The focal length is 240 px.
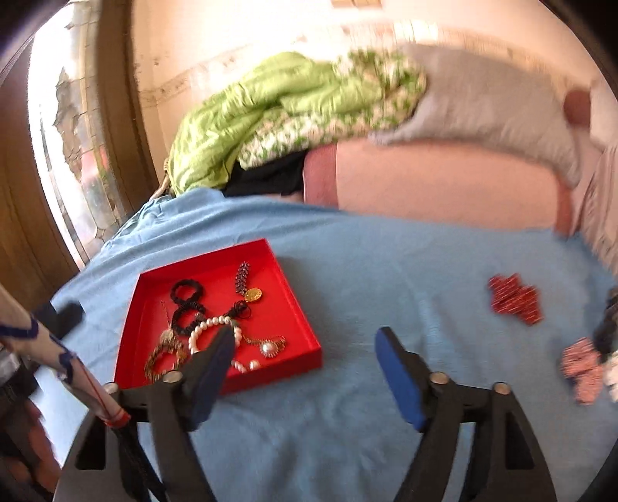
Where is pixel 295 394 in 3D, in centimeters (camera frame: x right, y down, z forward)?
(-0.9, 12.4, 20.7)

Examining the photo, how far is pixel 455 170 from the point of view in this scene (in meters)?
0.433

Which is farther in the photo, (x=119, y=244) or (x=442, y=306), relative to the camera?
(x=119, y=244)

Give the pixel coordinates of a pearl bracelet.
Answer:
[211, 328]

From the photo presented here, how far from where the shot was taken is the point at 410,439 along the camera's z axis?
15.2cm

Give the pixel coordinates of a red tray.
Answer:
[298,324]

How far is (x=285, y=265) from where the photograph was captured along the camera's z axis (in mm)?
386

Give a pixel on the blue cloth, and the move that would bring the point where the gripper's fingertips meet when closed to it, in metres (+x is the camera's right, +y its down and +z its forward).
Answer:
(385, 271), offset (0.122, -0.029, 0.218)

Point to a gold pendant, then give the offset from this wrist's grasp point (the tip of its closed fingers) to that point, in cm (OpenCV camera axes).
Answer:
(253, 295), offset (-7.1, 0.5, 19.1)

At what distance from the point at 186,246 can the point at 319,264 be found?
0.276 m

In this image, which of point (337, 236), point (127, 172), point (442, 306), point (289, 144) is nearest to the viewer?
point (442, 306)

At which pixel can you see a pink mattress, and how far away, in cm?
(444, 182), 45.0 cm

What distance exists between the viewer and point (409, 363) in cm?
7.6

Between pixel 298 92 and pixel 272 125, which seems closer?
pixel 298 92

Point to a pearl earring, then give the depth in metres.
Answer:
[267, 347], 0.247 metres

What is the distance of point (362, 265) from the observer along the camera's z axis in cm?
36.7

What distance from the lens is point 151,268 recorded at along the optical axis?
0.397 metres

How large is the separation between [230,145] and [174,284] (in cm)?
44.8

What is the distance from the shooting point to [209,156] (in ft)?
1.905

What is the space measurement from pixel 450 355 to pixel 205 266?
14.97 inches

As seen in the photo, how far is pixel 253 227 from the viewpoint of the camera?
510 mm

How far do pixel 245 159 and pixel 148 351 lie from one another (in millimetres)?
558

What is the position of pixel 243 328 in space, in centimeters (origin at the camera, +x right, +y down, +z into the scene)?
(-7.6, 7.7, 28.1)
